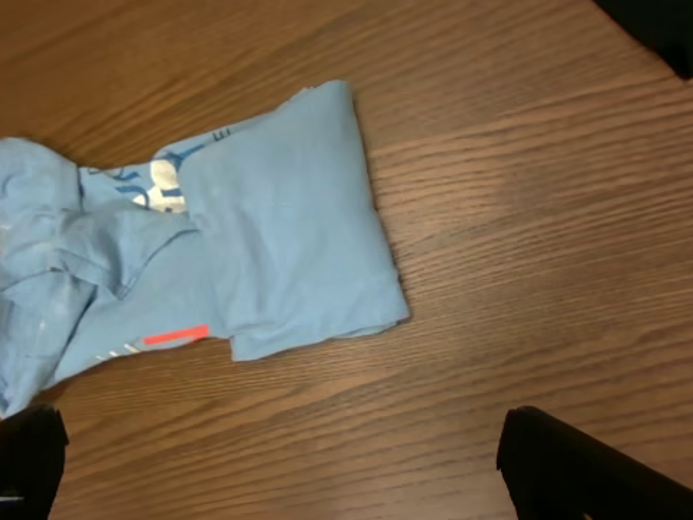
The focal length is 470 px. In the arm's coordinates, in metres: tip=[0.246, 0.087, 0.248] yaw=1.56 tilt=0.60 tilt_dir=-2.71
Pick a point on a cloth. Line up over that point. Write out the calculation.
Cloth: at (217, 240)
Going straight down, the gripper lands at: (383, 342)
Offset right in the image ≈ -0.117 m
Offset up in the image ≈ 0.074 m
Image right, in the arm's axes = (cos(yaw), sin(yaw)) = (cos(1.56), sin(1.56)) = (0.011, 1.000)
Image up, in the arm's axes = (-sin(yaw), cos(yaw)) = (-1.000, 0.011)
Move = offset right * image right + offset up * image up = -0.117 * (0.011, 1.000) + 0.074 * (-1.000, 0.011) = (-0.075, -0.116) m
New position = tip + move = (0.246, 0.087) + (-0.075, -0.116) = (0.171, -0.029) m
Distance to move = sqrt((-0.075)^2 + (-0.116)^2) = 0.138 m
Lined up before the move (within 0.02 m)? 0.138 >= 0.02, so no
